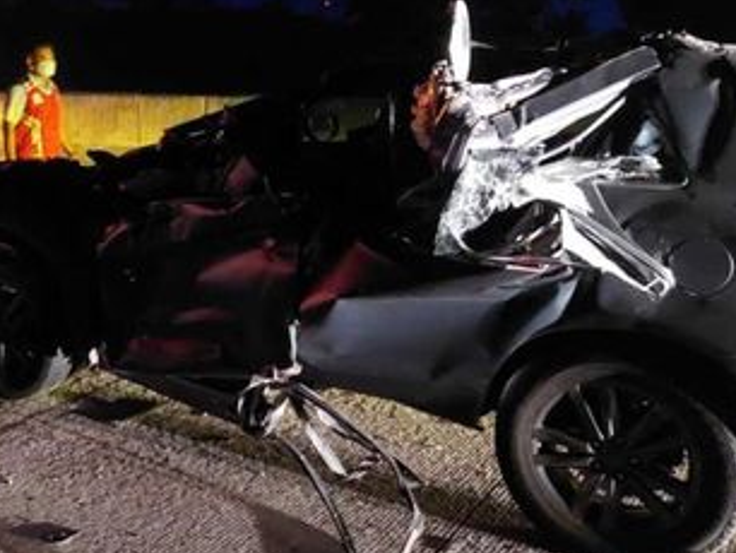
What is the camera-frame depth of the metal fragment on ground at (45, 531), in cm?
382.4
